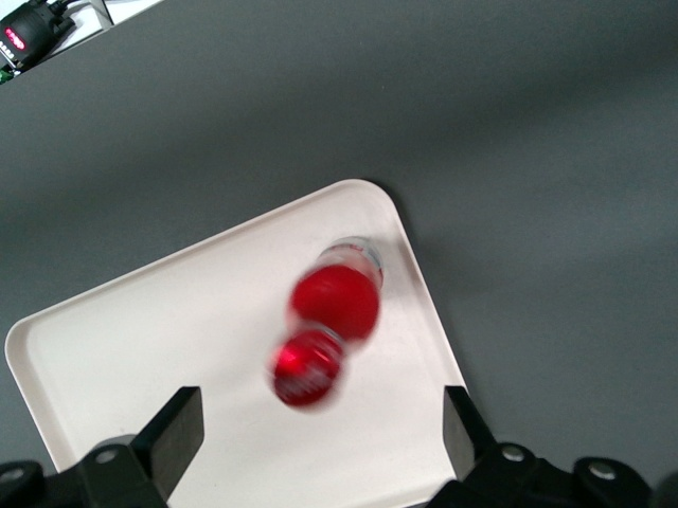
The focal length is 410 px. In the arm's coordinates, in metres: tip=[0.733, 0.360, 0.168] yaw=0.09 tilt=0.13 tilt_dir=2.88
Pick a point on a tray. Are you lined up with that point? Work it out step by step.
Tray: pixel (160, 339)
Going straight down, the gripper lands at: (326, 376)
Error right in the picture: about -0.174 m
Error up in the picture: about -0.033 m (as if seen from straight overhead; perspective puts the point's pixel above the landing spot)
Picture right, in the arm's axes = (cos(yaw), sin(yaw)) = (cos(0.09), sin(0.09)) = (0.996, 0.090)
Picture up, in the arm's axes = (-sin(yaw), cos(yaw)) = (-0.090, 0.996)
Move = error right * picture right + error up * picture up = -0.174 * (0.996, 0.090) + (-0.033) * (-0.090, 0.996) = (-0.170, -0.049) m
Goal = tip + move = (0.733, 0.360) + (-0.170, -0.049) = (0.563, 0.311) m
Distance to move = sqrt((-0.170)^2 + (-0.049)^2) = 0.177 m
Lined up (within 0.02 m)? 0.177 >= 0.02, so no
